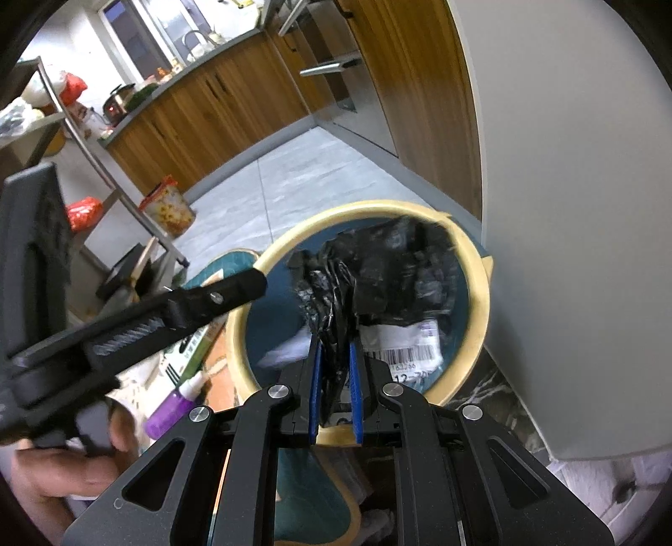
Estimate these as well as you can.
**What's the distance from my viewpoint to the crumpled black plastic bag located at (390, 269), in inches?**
5.3in

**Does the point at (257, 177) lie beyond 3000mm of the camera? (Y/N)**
N

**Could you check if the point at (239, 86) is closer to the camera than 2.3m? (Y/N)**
Y

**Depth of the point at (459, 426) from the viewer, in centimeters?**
6.3cm

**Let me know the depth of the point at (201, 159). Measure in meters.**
1.332m

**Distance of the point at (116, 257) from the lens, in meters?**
0.903m

